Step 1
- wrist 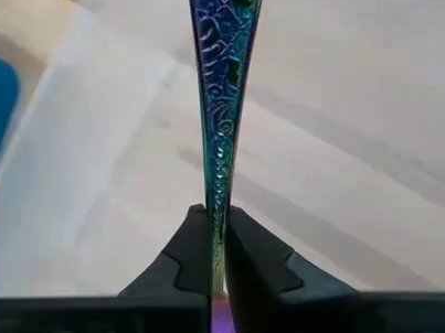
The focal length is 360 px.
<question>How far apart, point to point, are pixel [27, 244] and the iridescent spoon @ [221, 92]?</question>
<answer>7.8 in</answer>
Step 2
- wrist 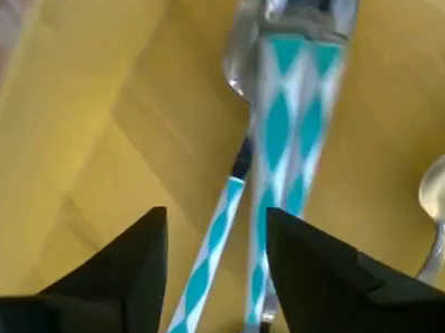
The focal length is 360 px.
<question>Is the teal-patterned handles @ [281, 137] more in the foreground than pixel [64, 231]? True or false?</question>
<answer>true</answer>
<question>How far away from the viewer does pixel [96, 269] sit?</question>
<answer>2.6 in</answer>
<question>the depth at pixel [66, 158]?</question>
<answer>6.4 in</answer>
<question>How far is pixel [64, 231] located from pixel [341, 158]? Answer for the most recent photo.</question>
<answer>5.3 in</answer>
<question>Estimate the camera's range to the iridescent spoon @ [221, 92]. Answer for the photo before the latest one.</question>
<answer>3.1 in</answer>
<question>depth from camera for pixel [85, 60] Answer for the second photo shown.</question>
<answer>5.9 in</answer>
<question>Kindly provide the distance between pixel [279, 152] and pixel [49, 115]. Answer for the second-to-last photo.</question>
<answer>5.7 in</answer>
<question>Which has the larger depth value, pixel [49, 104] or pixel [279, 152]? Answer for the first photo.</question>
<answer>pixel [49, 104]</answer>
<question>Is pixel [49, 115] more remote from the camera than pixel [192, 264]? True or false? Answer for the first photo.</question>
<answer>true</answer>
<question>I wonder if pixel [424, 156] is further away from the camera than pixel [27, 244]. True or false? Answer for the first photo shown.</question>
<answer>false</answer>
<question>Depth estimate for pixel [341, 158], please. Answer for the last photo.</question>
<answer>5.8 in</answer>
